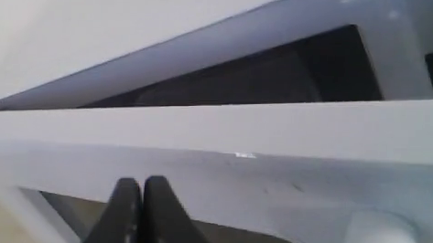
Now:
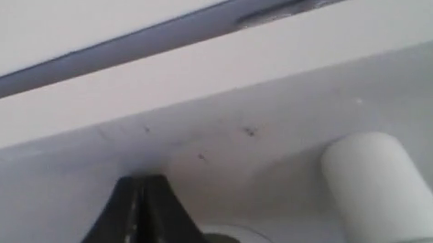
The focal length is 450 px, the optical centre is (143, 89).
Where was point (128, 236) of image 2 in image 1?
on the gripper
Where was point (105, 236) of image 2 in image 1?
on the gripper
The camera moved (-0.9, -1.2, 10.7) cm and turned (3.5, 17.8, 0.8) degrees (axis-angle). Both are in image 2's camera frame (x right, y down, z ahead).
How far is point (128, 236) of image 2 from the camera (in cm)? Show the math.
Same point in image 1: it moves with the camera, so can't triangulate
Depth by eye ~ 8.6 cm
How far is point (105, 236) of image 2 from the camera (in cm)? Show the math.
Same point in image 1: it moves with the camera, so can't triangulate
Depth by eye ~ 8.6 cm
